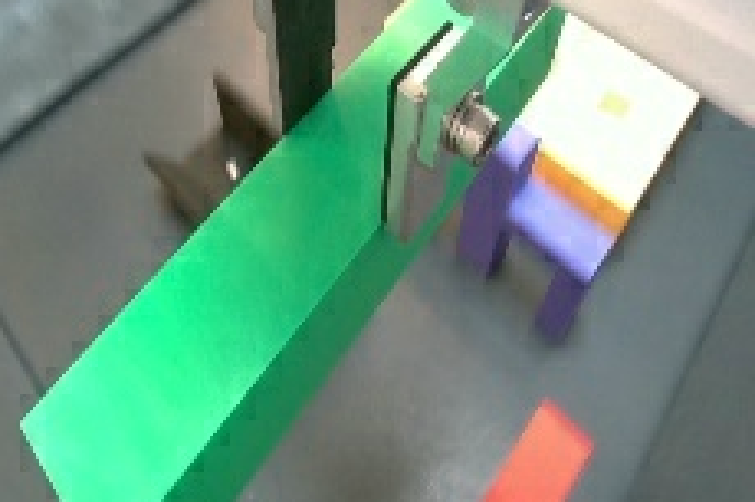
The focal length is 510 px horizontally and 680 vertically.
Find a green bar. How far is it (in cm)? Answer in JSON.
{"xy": [149, 438], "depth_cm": 11.4}
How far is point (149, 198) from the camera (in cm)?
45.8
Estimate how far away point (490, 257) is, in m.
0.384
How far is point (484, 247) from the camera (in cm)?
38.4
